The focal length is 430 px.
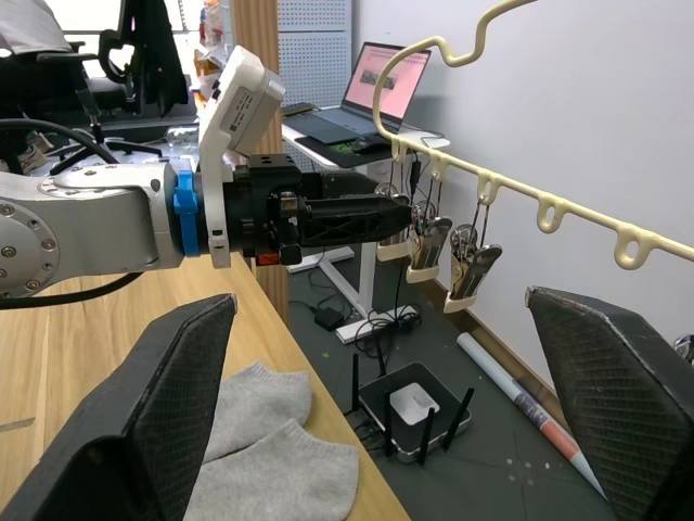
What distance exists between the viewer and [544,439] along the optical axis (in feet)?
3.632

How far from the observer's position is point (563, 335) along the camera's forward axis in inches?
3.57

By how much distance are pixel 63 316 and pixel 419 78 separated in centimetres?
107.6

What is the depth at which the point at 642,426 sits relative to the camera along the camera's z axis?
0.217ft

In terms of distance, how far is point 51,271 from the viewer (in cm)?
20.6

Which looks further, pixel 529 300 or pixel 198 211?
pixel 198 211

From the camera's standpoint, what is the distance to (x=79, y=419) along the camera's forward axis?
0.060m

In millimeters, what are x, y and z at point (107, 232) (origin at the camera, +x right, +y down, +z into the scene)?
(-121, -12, 212)

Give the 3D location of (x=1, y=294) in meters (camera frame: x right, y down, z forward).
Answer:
(-0.171, 0.019, 0.206)

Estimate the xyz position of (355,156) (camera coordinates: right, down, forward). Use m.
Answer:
(0.021, -0.258, 1.091)

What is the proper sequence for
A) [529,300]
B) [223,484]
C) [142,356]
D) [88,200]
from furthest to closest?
[223,484]
[88,200]
[529,300]
[142,356]

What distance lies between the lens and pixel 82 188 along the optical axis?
0.679 feet

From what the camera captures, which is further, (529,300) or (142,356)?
(529,300)

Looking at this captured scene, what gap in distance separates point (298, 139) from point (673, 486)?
1221mm

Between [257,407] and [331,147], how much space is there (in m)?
0.889

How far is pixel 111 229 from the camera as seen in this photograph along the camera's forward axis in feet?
0.696

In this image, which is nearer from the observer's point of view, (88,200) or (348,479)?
(88,200)

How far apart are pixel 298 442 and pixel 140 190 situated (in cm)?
25.0

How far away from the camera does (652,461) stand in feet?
0.211

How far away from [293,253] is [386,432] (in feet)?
2.822

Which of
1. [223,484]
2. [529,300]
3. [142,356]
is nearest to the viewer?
[142,356]

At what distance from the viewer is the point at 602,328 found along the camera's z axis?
7.7 cm

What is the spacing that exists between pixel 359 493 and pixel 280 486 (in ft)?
0.206
